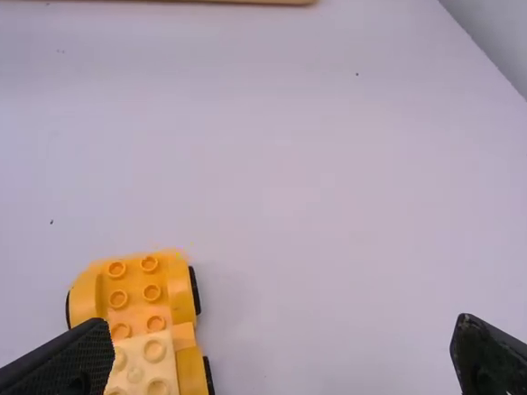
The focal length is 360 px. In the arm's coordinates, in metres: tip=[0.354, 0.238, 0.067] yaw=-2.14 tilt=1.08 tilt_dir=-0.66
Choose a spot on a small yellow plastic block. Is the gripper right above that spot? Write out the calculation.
Small yellow plastic block: pixel (142, 390)
Where the gripper would land: (246, 391)
Error right in the picture ≈ -0.045 m
Error up in the picture ≈ -0.006 m
Picture right, in the arm's axes = (cos(yaw), sin(yaw)) = (cos(-2.14), sin(-2.14)) = (-0.539, -0.842)
Picture up, in the arm's axes = (-sin(yaw), cos(yaw)) = (0.842, -0.539)
Move = error right × picture right + error up × picture up = -0.045 × (-0.539, -0.842) + (-0.006) × (0.842, -0.539) = (0.019, 0.041) m
Goal = tip + move = (0.354, 0.238) + (0.019, 0.041) = (0.373, 0.279) m
Distance to move = √(0.019² + 0.041²) = 0.045 m
Lined up (within 0.02 m)? 0.045 ≥ 0.02, so no
